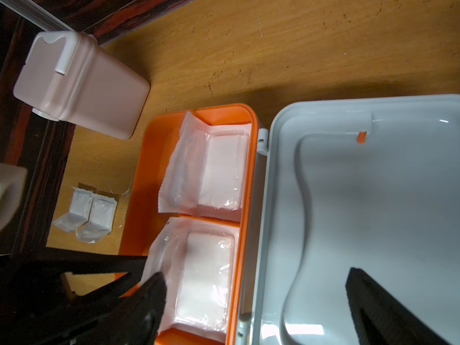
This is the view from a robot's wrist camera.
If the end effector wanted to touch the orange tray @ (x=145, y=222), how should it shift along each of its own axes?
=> Left by 13.5 centimeters / down by 7.1 centimeters / forward by 12.3 centimeters
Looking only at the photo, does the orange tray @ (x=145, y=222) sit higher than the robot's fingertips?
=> Yes
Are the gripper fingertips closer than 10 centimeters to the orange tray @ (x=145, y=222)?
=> No
